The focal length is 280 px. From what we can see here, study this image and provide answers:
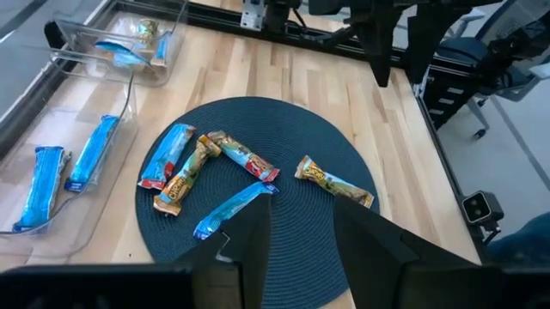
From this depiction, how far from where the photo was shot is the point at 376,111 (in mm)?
611

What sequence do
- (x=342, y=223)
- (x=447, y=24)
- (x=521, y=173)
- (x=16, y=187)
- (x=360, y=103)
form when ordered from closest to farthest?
(x=342, y=223)
(x=447, y=24)
(x=16, y=187)
(x=360, y=103)
(x=521, y=173)

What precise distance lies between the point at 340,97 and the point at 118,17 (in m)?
0.525

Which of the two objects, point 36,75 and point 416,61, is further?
point 36,75

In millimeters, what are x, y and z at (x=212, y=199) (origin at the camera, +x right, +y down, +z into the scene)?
(-94, 62, 405)

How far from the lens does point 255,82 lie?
0.582 metres

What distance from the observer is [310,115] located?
552mm

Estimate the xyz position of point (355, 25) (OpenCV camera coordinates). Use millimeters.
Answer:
(78, -132, 278)

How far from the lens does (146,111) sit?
48.0 centimetres

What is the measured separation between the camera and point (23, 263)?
0.314 metres

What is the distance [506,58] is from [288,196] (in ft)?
2.341

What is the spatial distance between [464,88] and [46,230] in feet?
3.120

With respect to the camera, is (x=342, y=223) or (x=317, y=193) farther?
(x=317, y=193)

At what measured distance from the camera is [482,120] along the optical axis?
2.082 metres

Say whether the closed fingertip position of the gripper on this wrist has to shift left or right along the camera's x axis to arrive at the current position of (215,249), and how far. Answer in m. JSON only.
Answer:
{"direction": "left", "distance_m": 0.024}

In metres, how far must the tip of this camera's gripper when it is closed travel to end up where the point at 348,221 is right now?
0.025

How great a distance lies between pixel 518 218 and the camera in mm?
1642

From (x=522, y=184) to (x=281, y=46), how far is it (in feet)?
6.635

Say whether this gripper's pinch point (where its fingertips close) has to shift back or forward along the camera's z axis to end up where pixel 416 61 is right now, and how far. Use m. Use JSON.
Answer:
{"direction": "forward", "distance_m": 0.191}

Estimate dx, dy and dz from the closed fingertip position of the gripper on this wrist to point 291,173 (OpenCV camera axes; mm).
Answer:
(13, 9, 352)

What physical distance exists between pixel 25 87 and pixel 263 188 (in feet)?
1.368

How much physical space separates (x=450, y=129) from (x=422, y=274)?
2332 mm

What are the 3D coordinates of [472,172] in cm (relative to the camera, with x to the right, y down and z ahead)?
(126.3, 10.3, 178.9)

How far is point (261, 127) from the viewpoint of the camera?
1.662 ft

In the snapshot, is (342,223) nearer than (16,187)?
Yes

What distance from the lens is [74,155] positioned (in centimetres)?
40.2

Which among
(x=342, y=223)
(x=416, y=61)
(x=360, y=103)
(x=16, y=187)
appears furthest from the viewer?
(x=360, y=103)
